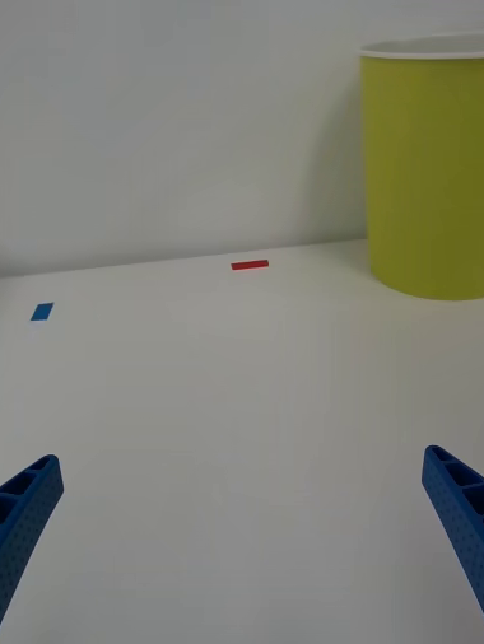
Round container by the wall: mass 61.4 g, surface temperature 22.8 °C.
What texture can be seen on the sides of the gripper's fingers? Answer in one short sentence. The fingers have a fine, dotted texture on their sides.
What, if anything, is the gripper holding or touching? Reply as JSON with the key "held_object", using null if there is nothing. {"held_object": null}
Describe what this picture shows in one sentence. Two blue gripper fingers reach over an empty stretch of white surface, with a yellow-green round container at the right and small red and blue marks near a pale wall.
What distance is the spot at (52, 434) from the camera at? 38.8cm
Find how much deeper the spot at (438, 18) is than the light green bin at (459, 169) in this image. 11.7cm
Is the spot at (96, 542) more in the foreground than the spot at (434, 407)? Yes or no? yes
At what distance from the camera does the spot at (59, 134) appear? 57.1cm
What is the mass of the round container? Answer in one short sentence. The round container has a mass of 61.4 g.
